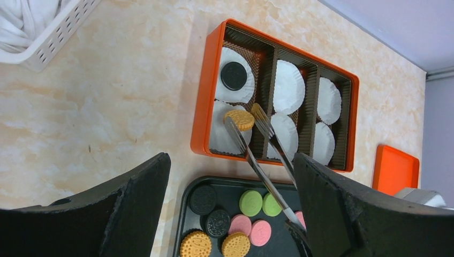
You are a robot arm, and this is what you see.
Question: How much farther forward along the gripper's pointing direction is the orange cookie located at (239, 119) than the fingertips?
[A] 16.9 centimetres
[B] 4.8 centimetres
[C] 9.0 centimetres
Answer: A

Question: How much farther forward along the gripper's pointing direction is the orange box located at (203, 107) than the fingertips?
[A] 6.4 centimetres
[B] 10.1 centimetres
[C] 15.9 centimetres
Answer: C

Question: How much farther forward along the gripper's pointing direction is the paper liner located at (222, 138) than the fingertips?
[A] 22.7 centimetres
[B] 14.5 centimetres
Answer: B

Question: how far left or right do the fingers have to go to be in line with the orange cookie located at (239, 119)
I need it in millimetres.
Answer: Right 13 millimetres

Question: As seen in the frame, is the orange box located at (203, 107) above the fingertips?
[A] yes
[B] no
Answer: A

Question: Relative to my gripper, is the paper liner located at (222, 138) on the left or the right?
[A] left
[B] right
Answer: A

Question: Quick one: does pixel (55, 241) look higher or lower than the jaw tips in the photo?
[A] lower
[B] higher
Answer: A

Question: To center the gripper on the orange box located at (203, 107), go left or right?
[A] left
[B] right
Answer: A

